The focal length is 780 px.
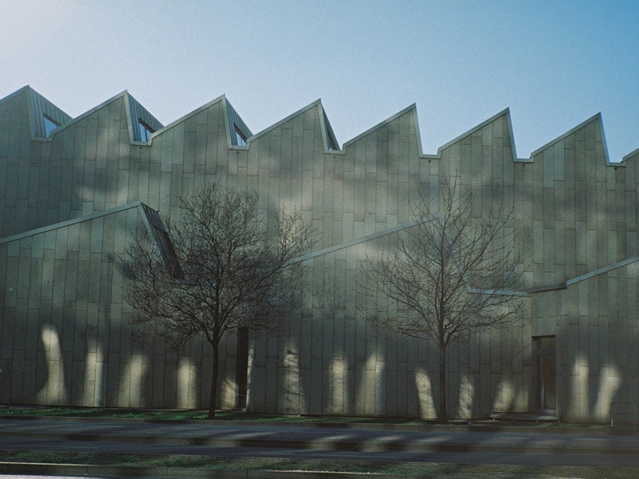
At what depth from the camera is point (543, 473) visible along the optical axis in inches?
538

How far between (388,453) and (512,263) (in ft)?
72.3

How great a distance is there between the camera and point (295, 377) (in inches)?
1163

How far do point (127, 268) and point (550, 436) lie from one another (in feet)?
54.4

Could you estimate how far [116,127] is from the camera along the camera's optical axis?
36897 millimetres

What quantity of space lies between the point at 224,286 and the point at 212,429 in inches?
290

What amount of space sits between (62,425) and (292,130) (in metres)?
20.0

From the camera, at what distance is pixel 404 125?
37.7 meters

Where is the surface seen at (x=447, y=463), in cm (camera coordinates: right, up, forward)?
(236, -413, 1444)

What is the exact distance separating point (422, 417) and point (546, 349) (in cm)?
561

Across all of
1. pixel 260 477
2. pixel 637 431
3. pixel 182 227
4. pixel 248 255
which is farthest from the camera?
pixel 182 227

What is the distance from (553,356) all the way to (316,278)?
31.5ft

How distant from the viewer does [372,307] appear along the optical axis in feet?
98.5

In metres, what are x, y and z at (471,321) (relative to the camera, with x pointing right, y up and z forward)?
(5.74, -3.10, 29.66)

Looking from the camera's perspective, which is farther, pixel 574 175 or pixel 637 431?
pixel 574 175

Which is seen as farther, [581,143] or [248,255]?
[581,143]

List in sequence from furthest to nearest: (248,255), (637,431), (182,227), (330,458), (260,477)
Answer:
(182,227)
(248,255)
(637,431)
(330,458)
(260,477)

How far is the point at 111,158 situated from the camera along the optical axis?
3674 cm

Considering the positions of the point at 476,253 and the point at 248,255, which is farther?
the point at 476,253

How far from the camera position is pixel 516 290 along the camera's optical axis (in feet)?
115

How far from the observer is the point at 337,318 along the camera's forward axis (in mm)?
29974

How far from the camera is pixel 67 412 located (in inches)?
1041

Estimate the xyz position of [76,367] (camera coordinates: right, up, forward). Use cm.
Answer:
(-942, -497, 3012)
